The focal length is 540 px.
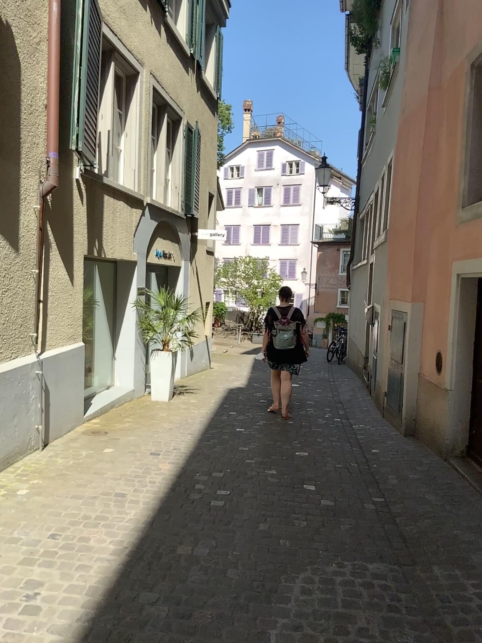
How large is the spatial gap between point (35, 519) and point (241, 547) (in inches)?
49.6

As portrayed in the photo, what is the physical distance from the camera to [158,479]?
162 inches

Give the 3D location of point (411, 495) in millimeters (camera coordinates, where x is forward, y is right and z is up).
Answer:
(4066, 1287, -1328)

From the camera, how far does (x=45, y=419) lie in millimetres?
4789

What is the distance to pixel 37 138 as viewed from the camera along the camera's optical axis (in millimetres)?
4559

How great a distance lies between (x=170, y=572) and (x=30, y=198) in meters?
3.19

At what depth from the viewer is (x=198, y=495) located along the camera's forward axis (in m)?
3.86

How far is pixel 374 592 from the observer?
8.58 feet

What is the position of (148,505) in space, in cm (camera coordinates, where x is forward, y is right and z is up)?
(362, -63, -125)

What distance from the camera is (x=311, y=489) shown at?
4.12m

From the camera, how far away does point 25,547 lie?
287 centimetres

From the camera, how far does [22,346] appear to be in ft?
14.5

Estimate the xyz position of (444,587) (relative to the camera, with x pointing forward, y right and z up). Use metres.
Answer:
(2.69, 1.02, -1.35)

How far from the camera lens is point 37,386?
4.59 metres

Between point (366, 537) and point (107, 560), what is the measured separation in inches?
60.8
